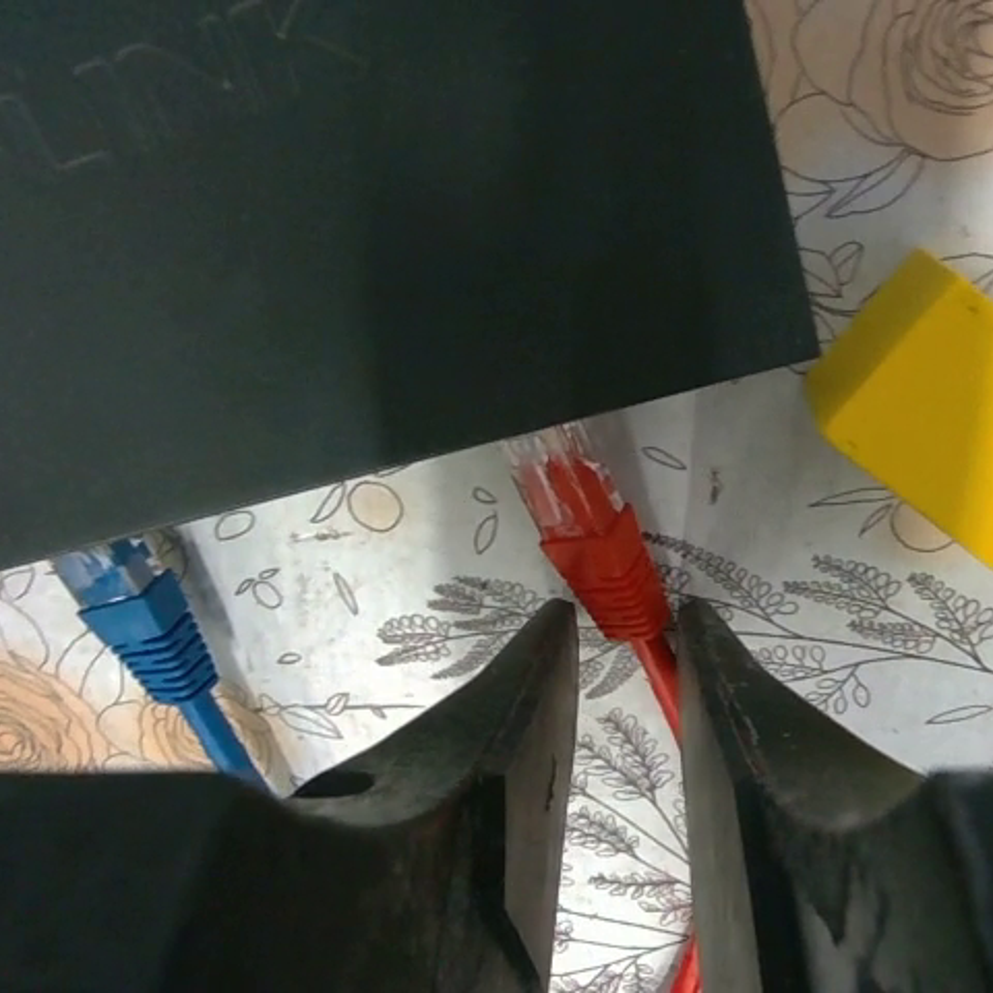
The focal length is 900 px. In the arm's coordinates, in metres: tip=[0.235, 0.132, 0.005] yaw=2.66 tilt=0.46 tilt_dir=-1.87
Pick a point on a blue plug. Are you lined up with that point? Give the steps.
Blue plug: at (135, 615)
Spot straight below the gripper: (624, 616)
Offset right in the picture ~ -0.076 m
Offset up in the picture ~ 0.005 m
Picture right, in the arm's axes = (cos(yaw), sin(yaw)) = (cos(2.66), sin(2.66)) = (-0.886, 0.463)
Picture up, in the arm's axes = (-sin(yaw), cos(yaw)) = (-0.463, -0.886)
Move = offset right * picture right + offset up * picture up = -0.076 * (-0.886, 0.463) + 0.005 * (-0.463, -0.886) = (0.065, -0.040) m
Goal = tip + move = (0.235, 0.132) + (0.065, -0.040) = (0.300, 0.092) m
Length of the move = sqrt(0.065**2 + (-0.040)**2) = 0.076 m
Lined up (within 0.02 m)? 0.076 >= 0.02, so no
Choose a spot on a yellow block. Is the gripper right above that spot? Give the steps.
Yellow block: at (946, 398)
Spot straight below the gripper: (624, 616)
Offset right in the picture ~ 0.042 m
Offset up in the picture ~ 0.045 m
Picture right, in the arm's axes = (cos(yaw), sin(yaw)) = (cos(2.66), sin(2.66)) = (-0.886, 0.463)
Picture up, in the arm's axes = (-sin(yaw), cos(yaw)) = (-0.463, -0.886)
Move = offset right * picture right + offset up * picture up = 0.042 * (-0.886, 0.463) + 0.045 * (-0.463, -0.886) = (-0.058, -0.020) m
Goal = tip + move = (0.235, 0.132) + (-0.058, -0.020) = (0.177, 0.112) m
Length of the move = sqrt((-0.058)**2 + (-0.020)**2) = 0.061 m
Lined up (within 0.02 m)? 0.061 >= 0.02, so no
